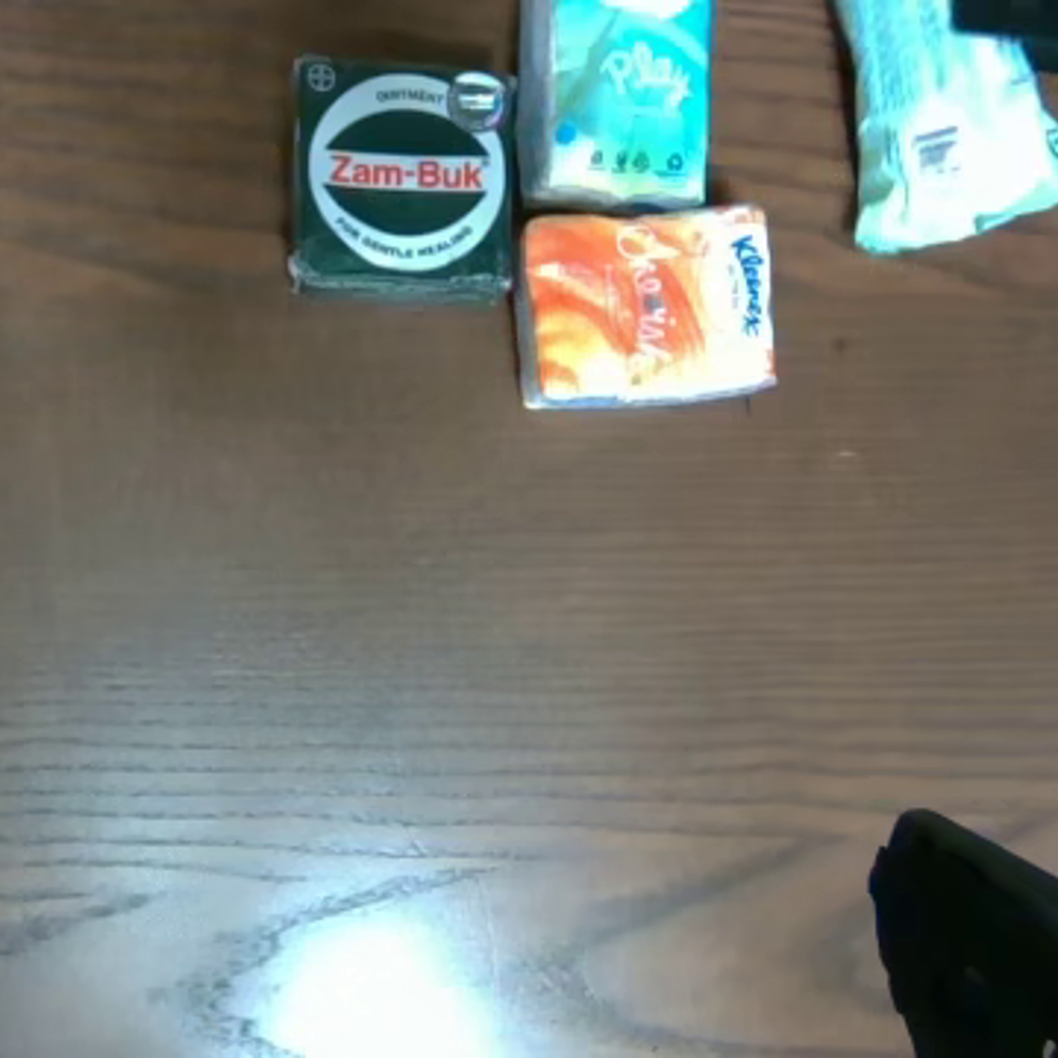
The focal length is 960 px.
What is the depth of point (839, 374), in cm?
31.3
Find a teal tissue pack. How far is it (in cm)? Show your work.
Position in the image: (618, 54)
Opposite edges: (521, 104), (709, 104)
Size in the image = 709 − 521 = 188 px
Actual size ≈ 5.3 cm
Distance from the camera = focal length × actual size ÷ size in the image = 960 × 5.3 ÷ 188 = 27.1 cm
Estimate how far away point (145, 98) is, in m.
0.283
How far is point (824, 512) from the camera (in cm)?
31.4
